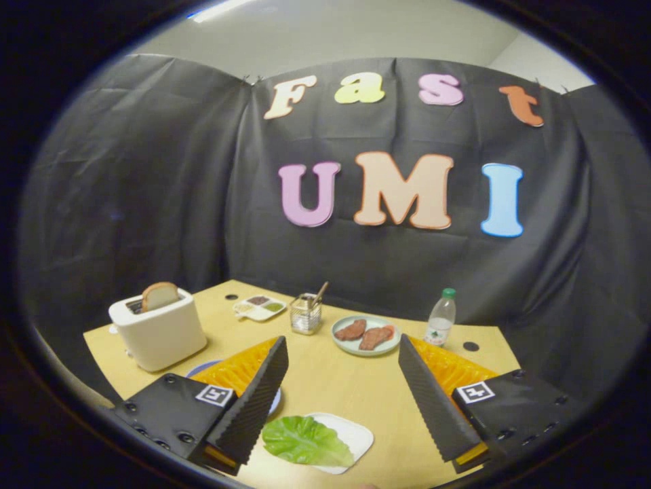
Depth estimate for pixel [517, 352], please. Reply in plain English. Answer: Along the camera's viewing axis, pixel [517, 352] is 50.9 centimeters out.
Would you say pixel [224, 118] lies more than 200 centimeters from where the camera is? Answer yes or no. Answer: No.
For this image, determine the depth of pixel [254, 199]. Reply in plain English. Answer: The camera sees pixel [254, 199] at a depth of 106.8 centimeters.
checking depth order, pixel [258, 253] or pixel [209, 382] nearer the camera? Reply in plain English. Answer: Of pixel [258, 253] and pixel [209, 382], the one in front from the camera's view is pixel [209, 382].
